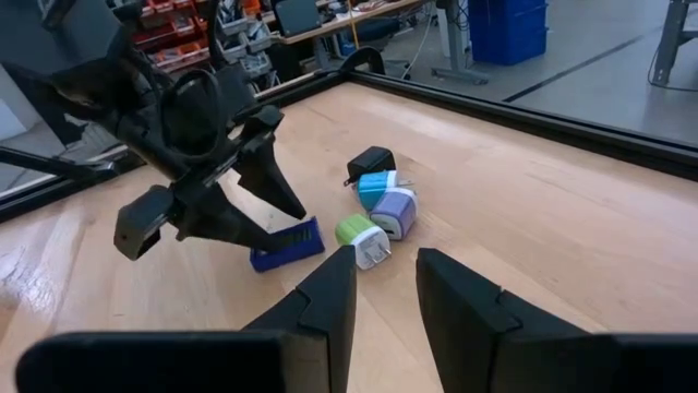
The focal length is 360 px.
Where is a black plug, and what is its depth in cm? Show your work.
Location: (374, 162)
Opposite edges: (347, 170), (391, 155)
Apparent size = sqrt((391 - 347)**2 + (170 - 155)**2) = 46 px
Real size ~ 4.7 cm
Distance = focal length * real size / apparent size = 360 * 4.7 / 46 = 36.8 cm
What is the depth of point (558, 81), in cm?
253.5
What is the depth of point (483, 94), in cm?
267.3
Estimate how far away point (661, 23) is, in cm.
296.1
